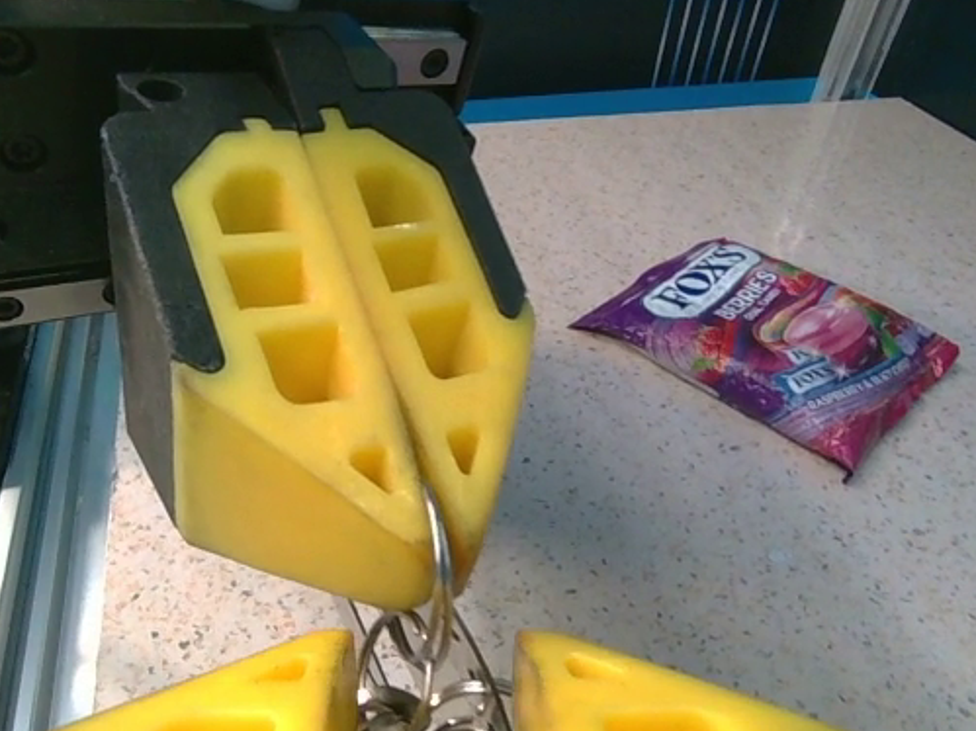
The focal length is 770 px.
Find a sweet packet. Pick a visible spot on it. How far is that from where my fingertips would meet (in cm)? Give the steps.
Where the fingertips would meet: pixel (434, 669), depth ≈ 9.3 cm
Sweet packet: pixel (800, 352), depth ≈ 38.7 cm
Ahead = object depth - fingertip depth = 38.7 - 9.3 = 29.4 cm
Right of the fingertips ≈ 19.1 cm
Down from the fingertips ≈ -5.1 cm
Total distance = √(ahead² + right² + down²) = √(29.4² + 19.1² + (-5.1)²) = 35.4 cm
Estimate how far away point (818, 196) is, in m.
0.577
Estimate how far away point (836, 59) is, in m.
0.766
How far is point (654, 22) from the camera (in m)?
0.713
